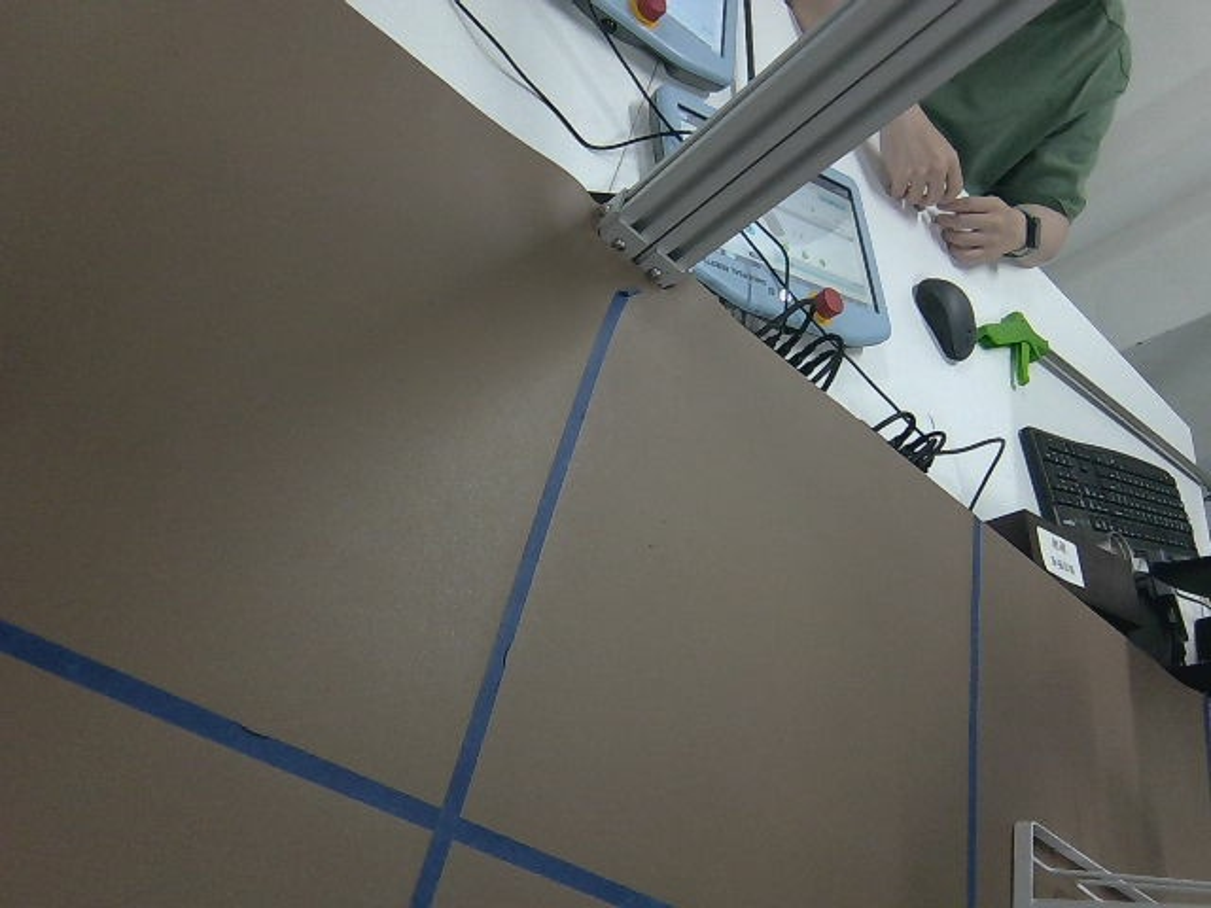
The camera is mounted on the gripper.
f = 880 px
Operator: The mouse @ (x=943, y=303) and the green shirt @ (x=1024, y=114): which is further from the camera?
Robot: the green shirt
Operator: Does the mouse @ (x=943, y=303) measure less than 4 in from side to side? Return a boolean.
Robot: true
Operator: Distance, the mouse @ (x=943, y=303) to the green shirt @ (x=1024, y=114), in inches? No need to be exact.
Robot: 17 in
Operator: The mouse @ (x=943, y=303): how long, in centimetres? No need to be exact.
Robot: 10 cm
